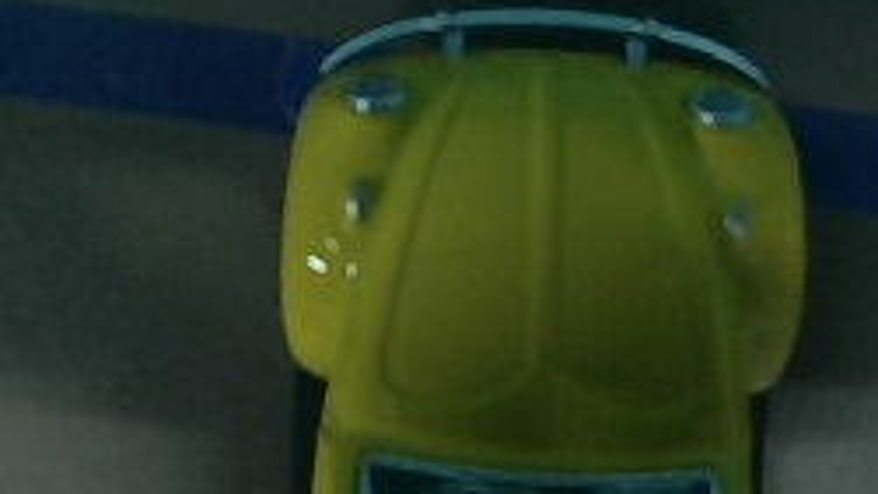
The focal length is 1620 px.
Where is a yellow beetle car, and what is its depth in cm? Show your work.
Position in the image: (543, 215)
Endpoints: (316, 462), (750, 462)
Size in the image = 750 - 316 = 434 px
Actual size ≈ 3.6 cm
Distance = focal length × actual size / size in the image = 1620 × 3.6 / 434 = 13.4 cm
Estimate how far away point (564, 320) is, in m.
0.135
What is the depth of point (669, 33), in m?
0.151
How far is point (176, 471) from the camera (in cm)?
16.9
